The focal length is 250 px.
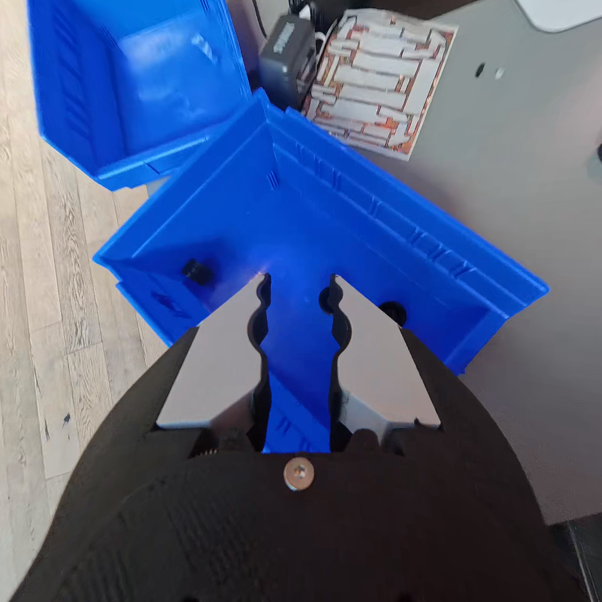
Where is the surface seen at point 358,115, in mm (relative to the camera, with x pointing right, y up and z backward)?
(74, 238, -323)

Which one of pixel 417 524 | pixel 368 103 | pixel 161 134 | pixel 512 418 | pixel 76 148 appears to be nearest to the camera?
pixel 417 524

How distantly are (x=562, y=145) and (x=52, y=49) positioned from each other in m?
0.597

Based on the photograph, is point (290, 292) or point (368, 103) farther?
point (368, 103)

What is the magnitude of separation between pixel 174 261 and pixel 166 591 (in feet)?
0.939

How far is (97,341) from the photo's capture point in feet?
3.548

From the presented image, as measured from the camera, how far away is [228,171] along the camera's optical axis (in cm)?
25.6

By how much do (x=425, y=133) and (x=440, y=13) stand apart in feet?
0.597

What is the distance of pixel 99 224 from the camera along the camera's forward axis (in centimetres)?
117.8

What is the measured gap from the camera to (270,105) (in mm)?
232

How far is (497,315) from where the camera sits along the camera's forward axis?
0.218 metres

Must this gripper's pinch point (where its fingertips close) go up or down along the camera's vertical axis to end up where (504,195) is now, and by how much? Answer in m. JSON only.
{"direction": "up", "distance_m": 0.104}

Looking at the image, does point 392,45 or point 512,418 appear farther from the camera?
point 392,45

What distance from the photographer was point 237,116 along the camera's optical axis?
0.226m

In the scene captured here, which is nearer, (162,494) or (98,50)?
(162,494)

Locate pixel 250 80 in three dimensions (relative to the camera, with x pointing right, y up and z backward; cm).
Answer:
(-7.2, 31.2, -35.7)

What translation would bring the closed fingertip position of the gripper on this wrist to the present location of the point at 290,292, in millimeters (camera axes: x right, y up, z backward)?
(-13, -4, -142)

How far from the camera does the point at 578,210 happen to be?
0.271 meters

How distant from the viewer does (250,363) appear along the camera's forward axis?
79 millimetres

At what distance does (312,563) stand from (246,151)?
0.295m

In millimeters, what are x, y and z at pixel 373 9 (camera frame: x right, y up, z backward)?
(100, 403, -350)

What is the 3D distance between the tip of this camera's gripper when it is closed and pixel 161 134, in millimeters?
361

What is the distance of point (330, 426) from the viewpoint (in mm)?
262

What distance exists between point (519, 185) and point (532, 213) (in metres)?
0.036

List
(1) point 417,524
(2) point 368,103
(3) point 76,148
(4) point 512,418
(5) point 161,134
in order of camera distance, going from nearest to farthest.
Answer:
(1) point 417,524, (4) point 512,418, (3) point 76,148, (2) point 368,103, (5) point 161,134

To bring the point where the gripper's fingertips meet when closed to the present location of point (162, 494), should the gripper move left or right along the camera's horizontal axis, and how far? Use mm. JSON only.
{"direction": "left", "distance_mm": 26}

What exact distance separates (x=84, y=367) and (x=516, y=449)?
1404 millimetres
